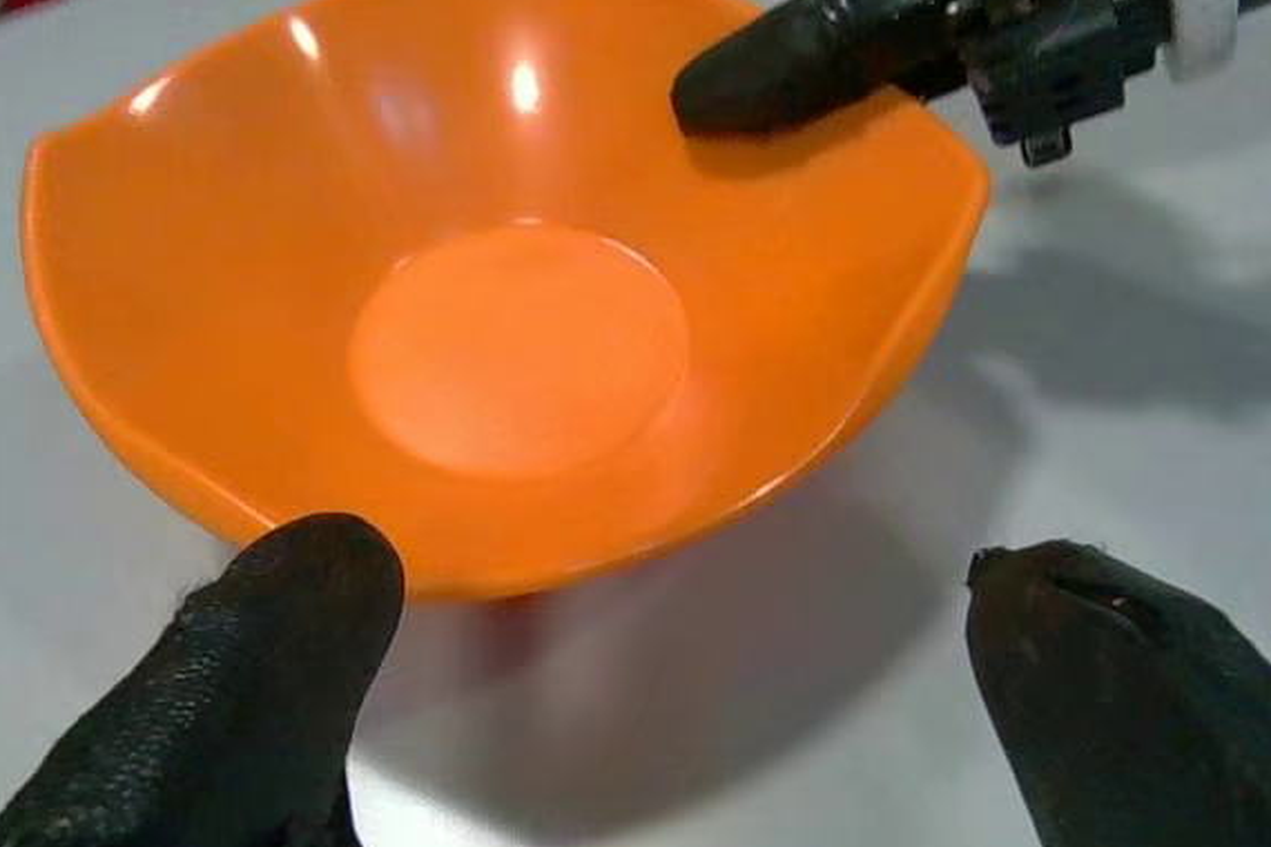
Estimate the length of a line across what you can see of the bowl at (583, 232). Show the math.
Real span ≈ 17.5 cm
Opposite edges: (105, 440), (899, 96)
Span in pixels = √((899 − 105)² + (440 − 96)²) = 865 px
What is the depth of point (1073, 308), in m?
0.24
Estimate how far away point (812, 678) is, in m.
0.19
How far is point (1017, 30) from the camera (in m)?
0.18
